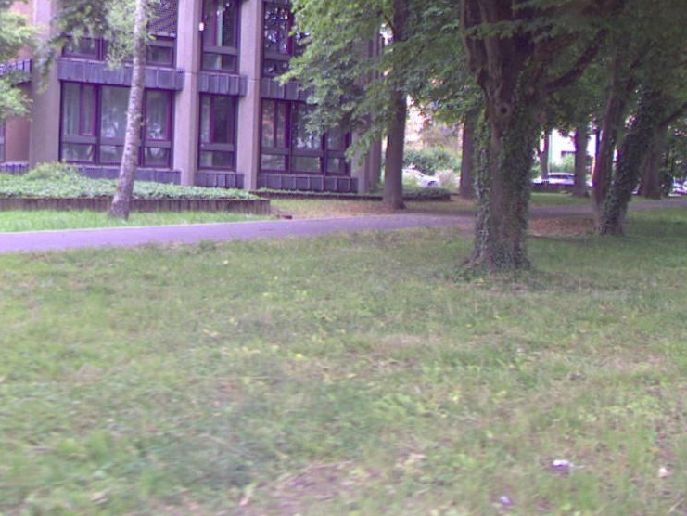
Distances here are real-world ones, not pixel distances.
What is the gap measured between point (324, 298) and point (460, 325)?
179cm

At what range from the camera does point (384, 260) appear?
15187 millimetres

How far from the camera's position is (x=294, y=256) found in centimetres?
1455

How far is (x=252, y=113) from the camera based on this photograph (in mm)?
30799

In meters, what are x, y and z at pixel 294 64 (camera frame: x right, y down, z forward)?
(-1.45, -5.62, 28.02)

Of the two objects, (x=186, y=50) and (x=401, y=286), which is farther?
(x=186, y=50)

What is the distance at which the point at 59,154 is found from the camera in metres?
26.6

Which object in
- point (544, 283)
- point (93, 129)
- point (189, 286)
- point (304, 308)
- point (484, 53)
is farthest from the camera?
point (93, 129)

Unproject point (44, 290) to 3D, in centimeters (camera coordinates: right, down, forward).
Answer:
(-328, 38, 990)

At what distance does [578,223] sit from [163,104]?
12.6 metres

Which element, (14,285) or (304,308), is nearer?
(304,308)

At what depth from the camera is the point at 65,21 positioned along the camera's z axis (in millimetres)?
11790

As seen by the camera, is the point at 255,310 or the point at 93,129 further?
the point at 93,129

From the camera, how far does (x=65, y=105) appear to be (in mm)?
26793

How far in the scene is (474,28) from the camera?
1196cm

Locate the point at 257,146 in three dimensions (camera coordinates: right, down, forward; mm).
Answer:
(-2841, -3566, 30905)

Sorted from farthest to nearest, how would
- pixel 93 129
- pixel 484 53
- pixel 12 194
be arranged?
pixel 93 129 → pixel 12 194 → pixel 484 53

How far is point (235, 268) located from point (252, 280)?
1136 mm

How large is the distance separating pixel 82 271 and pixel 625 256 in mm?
9710

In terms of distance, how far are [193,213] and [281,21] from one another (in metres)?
12.0

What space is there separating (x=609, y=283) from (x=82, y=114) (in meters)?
18.4

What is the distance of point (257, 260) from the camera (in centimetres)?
1397

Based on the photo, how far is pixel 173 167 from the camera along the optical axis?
1146 inches
